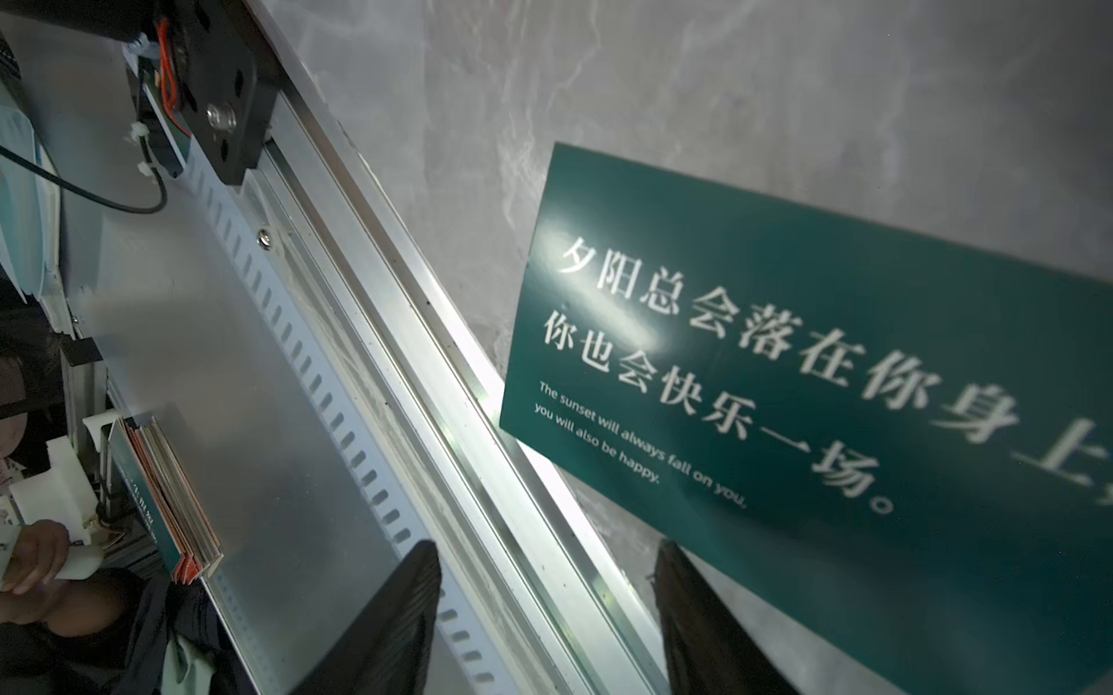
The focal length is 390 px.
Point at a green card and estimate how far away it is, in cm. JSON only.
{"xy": [829, 389], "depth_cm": 8.9}
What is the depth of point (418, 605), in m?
0.082
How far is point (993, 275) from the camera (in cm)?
7.1
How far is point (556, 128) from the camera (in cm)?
10.8
